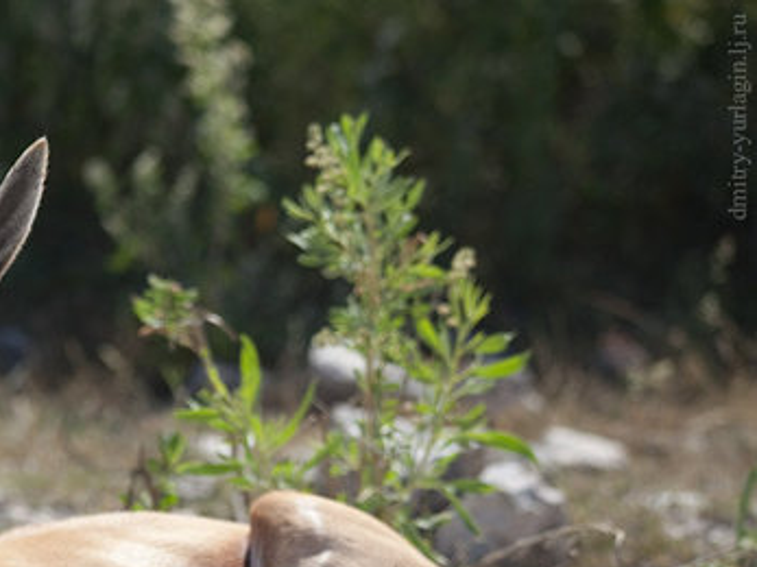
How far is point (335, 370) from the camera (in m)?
18.109
